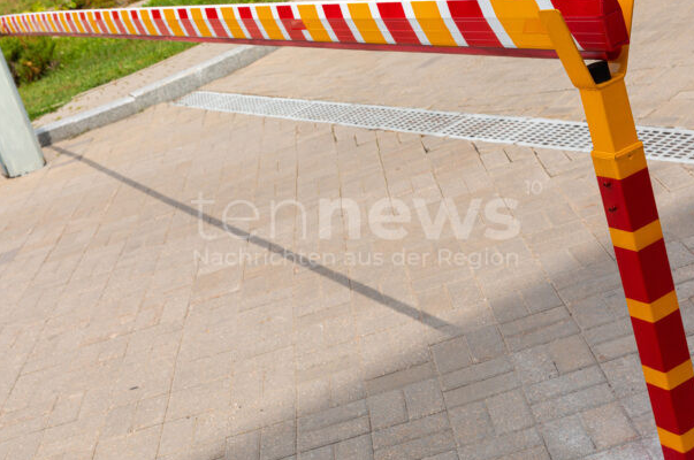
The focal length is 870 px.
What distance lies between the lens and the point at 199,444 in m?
3.64

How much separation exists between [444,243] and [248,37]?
1509 mm

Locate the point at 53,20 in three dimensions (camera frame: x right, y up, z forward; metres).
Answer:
(-2.52, 1.80, 7.53)

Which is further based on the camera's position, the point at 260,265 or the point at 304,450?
the point at 260,265

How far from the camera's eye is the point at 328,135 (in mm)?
7002

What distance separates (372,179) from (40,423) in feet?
8.69

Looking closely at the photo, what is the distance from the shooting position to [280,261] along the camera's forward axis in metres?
5.11

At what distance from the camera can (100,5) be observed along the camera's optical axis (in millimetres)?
17040

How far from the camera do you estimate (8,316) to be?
5.43 metres

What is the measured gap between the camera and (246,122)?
806 cm

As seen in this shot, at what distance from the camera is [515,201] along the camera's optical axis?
4.93m

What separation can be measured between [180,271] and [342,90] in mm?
3414

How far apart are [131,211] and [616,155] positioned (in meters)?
5.01

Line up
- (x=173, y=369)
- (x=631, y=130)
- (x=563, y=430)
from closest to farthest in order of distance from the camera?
(x=631, y=130), (x=563, y=430), (x=173, y=369)

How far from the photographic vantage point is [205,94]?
9547 mm

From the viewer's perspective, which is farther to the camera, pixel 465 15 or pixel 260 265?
pixel 260 265

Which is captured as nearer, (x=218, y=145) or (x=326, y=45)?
(x=326, y=45)

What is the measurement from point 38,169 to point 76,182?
967 millimetres

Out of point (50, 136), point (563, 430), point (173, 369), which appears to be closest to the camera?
point (563, 430)

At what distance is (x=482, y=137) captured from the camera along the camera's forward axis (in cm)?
600

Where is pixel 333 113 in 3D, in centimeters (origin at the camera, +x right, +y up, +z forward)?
(-12, 101, 754)

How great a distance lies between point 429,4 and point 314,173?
364 cm

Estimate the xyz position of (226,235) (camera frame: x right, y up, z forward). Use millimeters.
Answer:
(-786, -33, 5699)
